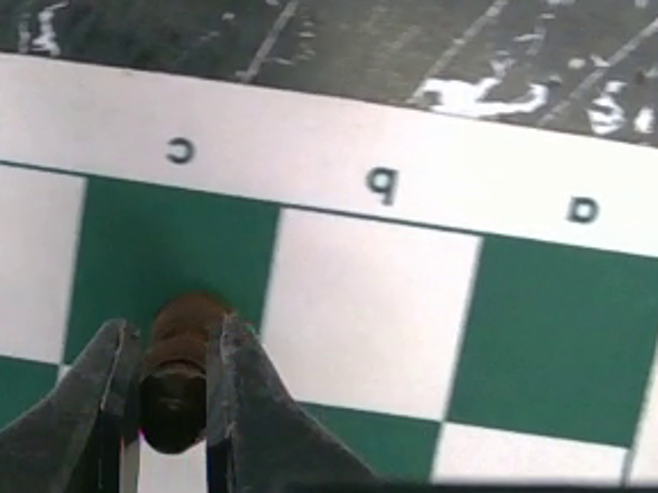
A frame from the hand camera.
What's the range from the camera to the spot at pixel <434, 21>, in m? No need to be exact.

Somewhere near 0.18 m.

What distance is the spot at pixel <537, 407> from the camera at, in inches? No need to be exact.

It's about 8 in away.

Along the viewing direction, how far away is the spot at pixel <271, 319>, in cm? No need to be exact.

Roughly 19 cm.

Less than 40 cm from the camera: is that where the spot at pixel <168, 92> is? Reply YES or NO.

YES

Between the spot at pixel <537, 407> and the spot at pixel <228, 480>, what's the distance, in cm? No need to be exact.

Somewhere around 12 cm.

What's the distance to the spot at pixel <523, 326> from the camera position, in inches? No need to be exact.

Somewhere near 8 in.

